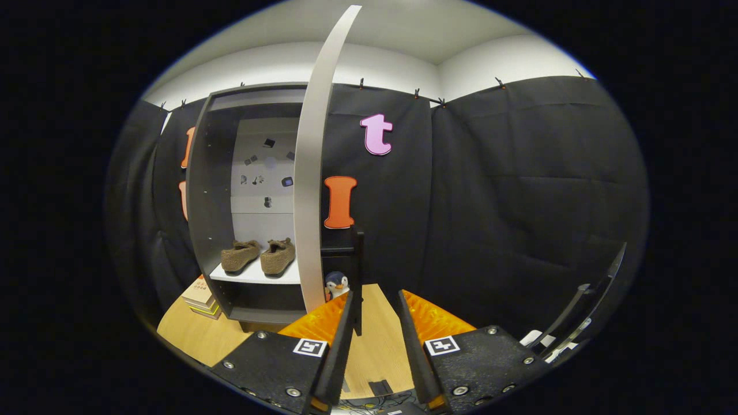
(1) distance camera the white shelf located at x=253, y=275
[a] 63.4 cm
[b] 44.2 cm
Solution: [b] 44.2 cm
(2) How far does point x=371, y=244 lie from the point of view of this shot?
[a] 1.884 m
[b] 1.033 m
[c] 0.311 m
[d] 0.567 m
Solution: [b] 1.033 m
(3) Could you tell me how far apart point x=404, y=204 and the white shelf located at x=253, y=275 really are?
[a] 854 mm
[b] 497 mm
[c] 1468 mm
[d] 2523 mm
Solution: [a] 854 mm
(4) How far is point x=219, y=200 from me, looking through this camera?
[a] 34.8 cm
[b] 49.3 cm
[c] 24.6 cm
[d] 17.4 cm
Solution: [b] 49.3 cm
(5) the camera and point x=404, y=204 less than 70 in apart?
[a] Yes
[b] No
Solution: [a] Yes
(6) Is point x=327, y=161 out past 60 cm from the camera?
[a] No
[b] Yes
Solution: [b] Yes
